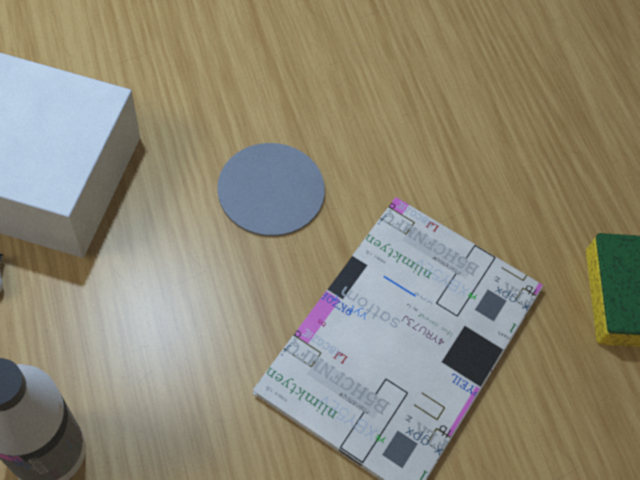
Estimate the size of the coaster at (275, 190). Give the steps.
True size ≈ 9.5 cm
Opposite edges: (217, 190), (323, 190)
Apparent size = 323 − 217 = 106 px
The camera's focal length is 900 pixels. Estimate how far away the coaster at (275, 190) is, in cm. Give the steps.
Distance = focal length × true size ÷ apparent size = 900 × 9.5 ÷ 106 = 80.7 cm
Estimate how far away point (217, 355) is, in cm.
73.4
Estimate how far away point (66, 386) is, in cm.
71.3
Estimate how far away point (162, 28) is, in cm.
88.8
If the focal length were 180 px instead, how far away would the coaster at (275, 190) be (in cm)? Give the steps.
Distance = focal length × true size ÷ apparent size = 180 × 9.5 ÷ 106 = 16.1 cm
